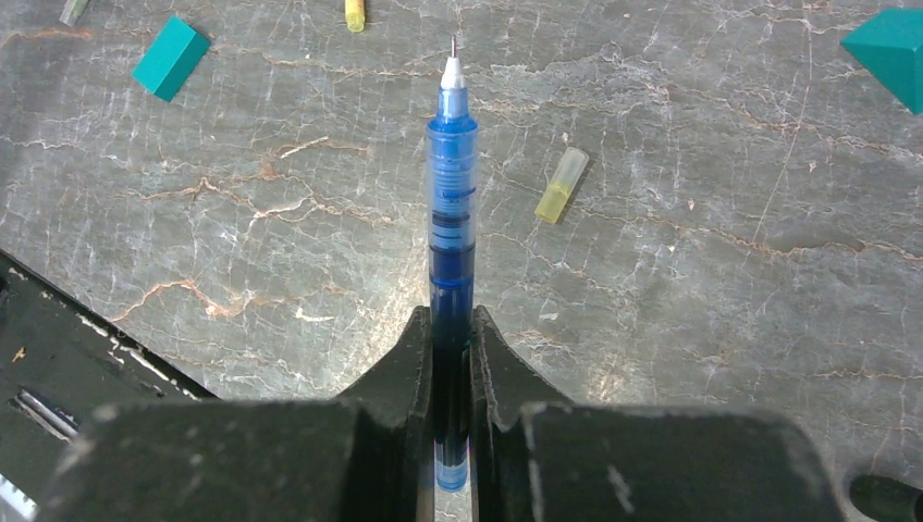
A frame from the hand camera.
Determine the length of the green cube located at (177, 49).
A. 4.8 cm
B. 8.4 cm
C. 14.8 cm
A
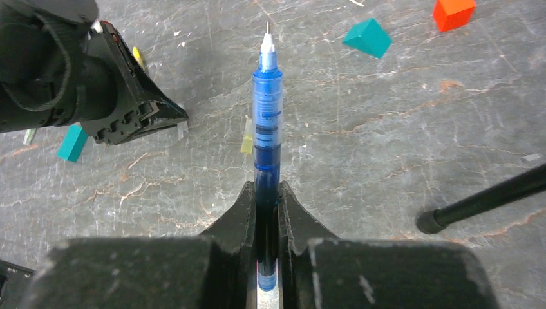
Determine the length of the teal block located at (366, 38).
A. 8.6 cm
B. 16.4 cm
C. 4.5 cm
C
